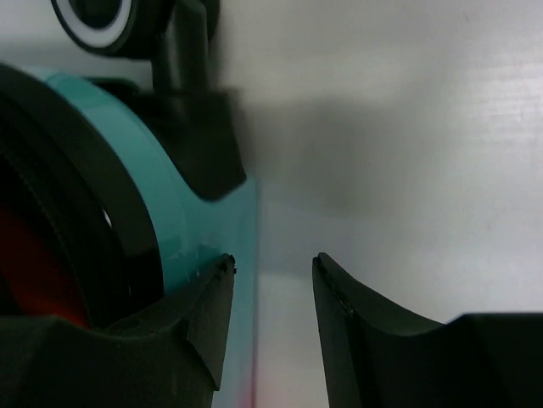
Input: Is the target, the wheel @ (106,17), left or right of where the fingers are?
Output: left
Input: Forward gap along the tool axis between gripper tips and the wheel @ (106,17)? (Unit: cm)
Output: 5.3 cm
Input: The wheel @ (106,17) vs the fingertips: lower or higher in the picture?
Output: higher
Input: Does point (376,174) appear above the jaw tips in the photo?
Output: yes
